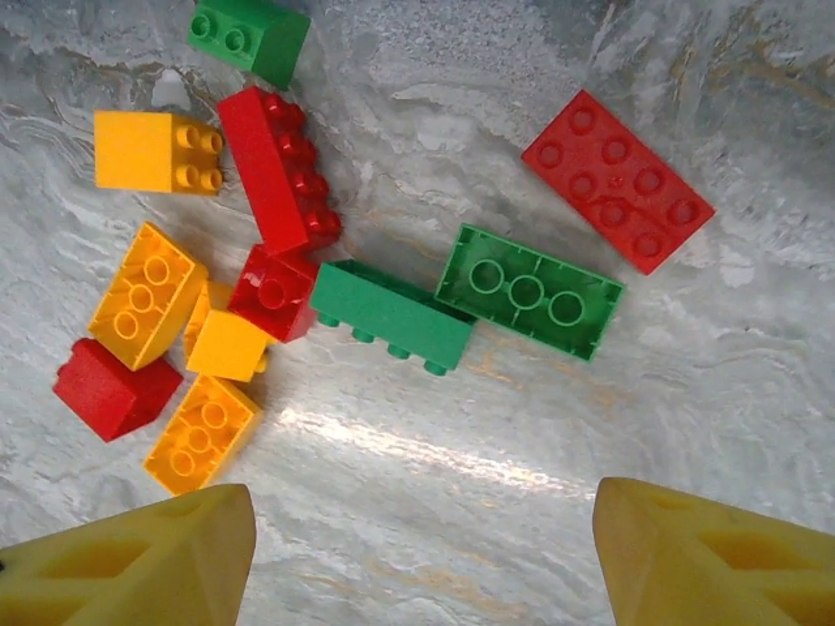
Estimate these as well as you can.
Toward the yellow lego located at 146,150, does the green brick located at 500,281 need to move up or down in the image?
[A] up [B] down
A
is the green brick located at 500,281 narrow enough for a gripper opening of 20 mm?
[A] Yes [B] No
B
In terms of width, is the yellow lego located at 146,150 larger than 20 mm?
[A] No [B] Yes
B
If the yellow brick located at 215,420 is your reference, is the green brick located at 500,281 up or down in this image?
[A] down [B] up
B
Which way, left or right, should the yellow brick located at 215,420 be dragged across the image to reach the green brick located at 500,281?
[A] left [B] right
B
Moving the green brick located at 500,281 toward the yellow lego located at 146,150: is that a move to the left or to the right in this view?
[A] right [B] left
B
